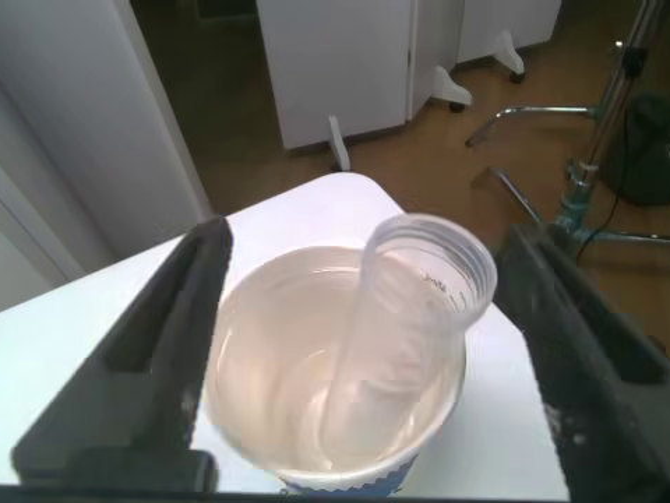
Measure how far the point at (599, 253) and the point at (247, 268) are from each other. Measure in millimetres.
Around 1056 mm.

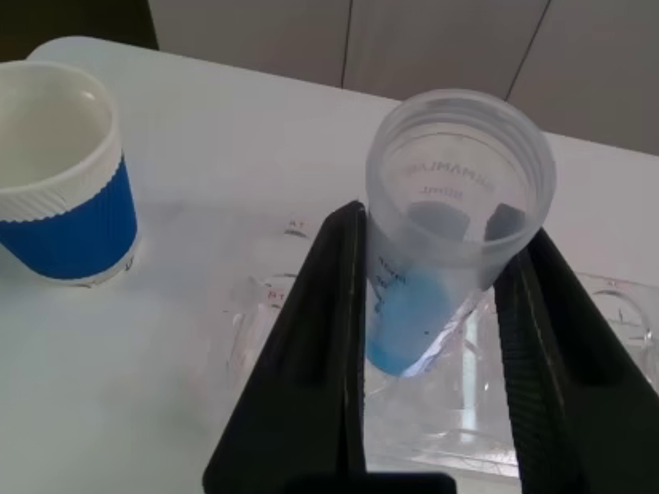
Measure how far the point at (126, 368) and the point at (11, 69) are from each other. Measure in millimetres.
Around 146 mm.

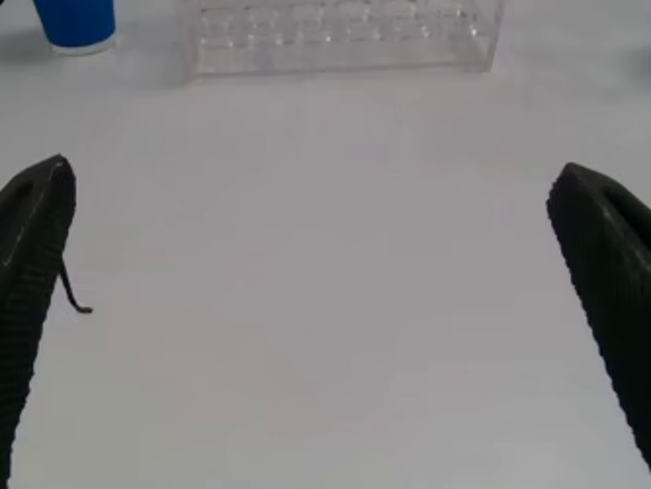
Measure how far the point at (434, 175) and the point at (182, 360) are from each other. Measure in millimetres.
Around 196 mm.

